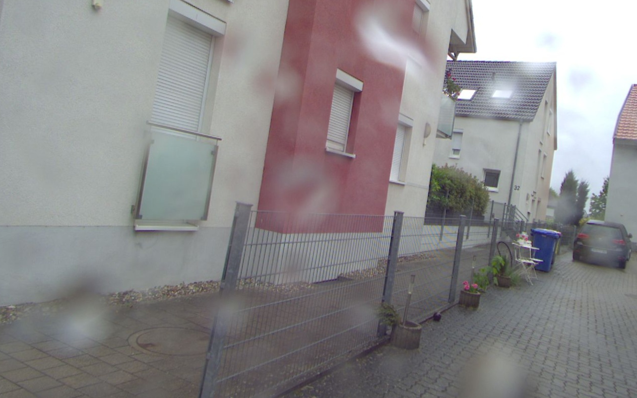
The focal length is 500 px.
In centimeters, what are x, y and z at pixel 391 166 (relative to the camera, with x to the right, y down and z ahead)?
(147, -63, 988)

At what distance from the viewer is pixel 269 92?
7.33 meters

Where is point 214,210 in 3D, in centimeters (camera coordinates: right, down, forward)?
(-136, 15, 678)

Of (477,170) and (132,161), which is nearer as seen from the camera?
(132,161)

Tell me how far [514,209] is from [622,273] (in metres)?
8.28

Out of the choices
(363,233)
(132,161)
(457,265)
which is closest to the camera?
(132,161)

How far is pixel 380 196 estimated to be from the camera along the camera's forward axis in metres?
9.72

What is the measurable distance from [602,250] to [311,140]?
1327 centimetres

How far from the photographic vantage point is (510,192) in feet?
79.0

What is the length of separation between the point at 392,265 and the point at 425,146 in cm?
355

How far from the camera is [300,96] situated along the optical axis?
7.22 m

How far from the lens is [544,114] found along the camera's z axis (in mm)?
27525

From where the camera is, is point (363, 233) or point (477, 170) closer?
point (363, 233)

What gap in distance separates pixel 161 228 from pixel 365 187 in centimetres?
409

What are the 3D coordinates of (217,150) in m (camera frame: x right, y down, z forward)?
(-1.28, -0.60, 6.54)

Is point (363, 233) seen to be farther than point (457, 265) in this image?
Yes

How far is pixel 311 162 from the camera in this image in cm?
756

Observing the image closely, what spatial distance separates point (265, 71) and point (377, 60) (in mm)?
2560

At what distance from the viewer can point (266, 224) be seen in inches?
291

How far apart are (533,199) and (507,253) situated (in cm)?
1983

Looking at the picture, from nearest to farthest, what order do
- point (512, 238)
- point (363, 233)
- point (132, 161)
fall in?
point (132, 161)
point (363, 233)
point (512, 238)

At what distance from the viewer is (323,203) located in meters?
8.01

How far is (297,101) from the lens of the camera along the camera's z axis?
23.7 feet
